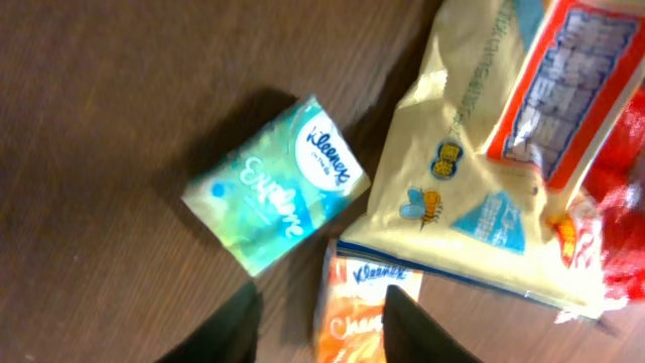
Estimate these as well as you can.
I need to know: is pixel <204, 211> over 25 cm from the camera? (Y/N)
N
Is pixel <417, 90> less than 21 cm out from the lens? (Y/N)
Y
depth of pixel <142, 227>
roughly 16.4 cm
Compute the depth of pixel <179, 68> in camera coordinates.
roughly 15.1 cm
